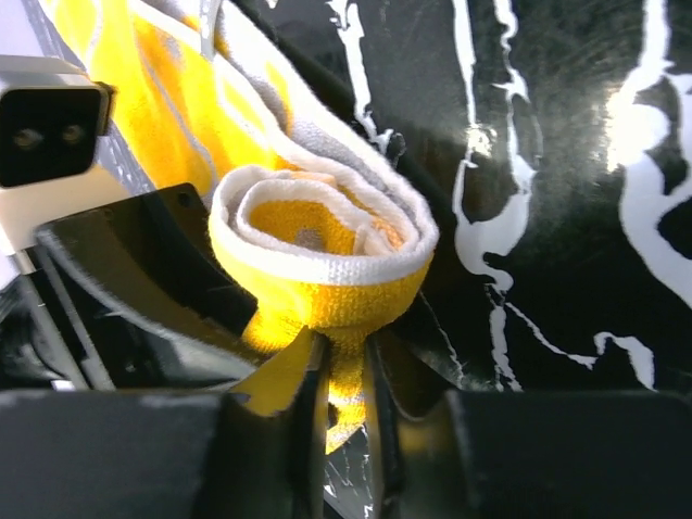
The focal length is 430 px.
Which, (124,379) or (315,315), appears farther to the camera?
(124,379)

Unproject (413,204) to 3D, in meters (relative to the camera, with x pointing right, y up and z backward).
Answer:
(0.017, 0.014, -0.110)

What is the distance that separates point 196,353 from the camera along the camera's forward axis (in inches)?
6.00

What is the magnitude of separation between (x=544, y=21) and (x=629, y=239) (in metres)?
0.041

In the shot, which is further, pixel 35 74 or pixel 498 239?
pixel 35 74

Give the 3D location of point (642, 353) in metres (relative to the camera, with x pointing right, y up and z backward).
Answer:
(0.057, -0.018, -0.080)

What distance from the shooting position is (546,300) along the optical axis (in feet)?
0.305

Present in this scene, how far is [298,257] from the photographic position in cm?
10.0

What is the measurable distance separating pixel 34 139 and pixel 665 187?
0.199 m

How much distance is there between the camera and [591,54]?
7.0cm

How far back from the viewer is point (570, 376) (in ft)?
0.311

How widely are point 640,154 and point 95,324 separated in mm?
172

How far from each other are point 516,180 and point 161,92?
18.4cm

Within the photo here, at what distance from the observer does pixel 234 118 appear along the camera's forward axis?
16.5 cm

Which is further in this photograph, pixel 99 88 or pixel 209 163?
pixel 209 163

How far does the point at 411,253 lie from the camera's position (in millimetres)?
102

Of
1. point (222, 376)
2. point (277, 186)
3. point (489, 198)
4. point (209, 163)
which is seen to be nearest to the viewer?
point (489, 198)

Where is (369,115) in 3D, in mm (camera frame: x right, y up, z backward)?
(7, 40, -117)

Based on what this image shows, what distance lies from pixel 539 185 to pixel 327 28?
0.074 m

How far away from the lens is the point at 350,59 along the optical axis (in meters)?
0.115

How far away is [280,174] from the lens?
122mm

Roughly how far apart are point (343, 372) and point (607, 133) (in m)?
0.090

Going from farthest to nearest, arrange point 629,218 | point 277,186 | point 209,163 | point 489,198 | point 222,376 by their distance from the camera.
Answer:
1. point 209,163
2. point 222,376
3. point 277,186
4. point 489,198
5. point 629,218
